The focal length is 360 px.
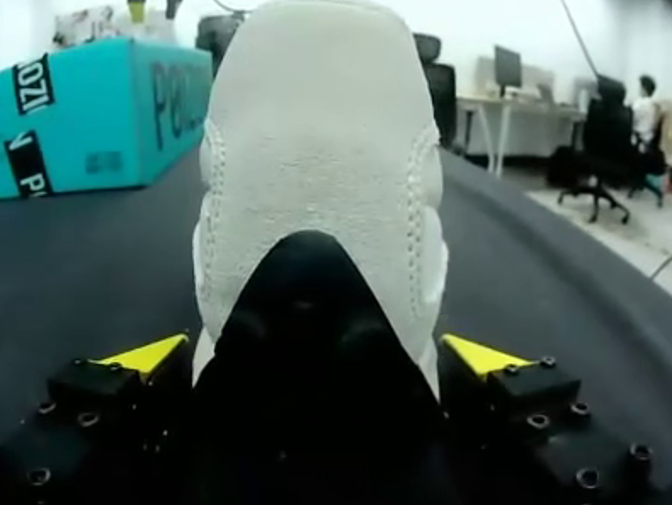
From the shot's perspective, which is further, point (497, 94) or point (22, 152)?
point (497, 94)

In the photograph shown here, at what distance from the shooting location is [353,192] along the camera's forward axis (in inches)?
3.05

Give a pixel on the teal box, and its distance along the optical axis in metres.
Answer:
(96, 113), 0.279 metres

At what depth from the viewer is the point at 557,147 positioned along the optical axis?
2891 mm

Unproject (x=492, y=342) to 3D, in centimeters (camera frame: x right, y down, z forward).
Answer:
(6.9, 4.1, 14.5)

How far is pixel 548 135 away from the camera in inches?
124.86

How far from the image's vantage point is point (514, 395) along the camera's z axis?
0.066 metres

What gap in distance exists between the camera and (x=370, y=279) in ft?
0.260

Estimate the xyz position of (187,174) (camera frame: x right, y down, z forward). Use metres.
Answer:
(-0.165, -0.085, 0.369)

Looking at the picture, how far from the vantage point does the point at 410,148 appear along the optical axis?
80 mm

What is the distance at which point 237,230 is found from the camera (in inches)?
3.15

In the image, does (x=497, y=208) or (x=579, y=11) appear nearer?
(x=497, y=208)

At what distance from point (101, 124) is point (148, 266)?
201mm

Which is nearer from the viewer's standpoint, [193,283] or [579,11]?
[193,283]

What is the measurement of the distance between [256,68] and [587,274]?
22.4cm

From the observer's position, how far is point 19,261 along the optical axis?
187 millimetres

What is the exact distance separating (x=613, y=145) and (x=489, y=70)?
53.67 inches

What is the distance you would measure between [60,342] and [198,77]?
1.652 ft
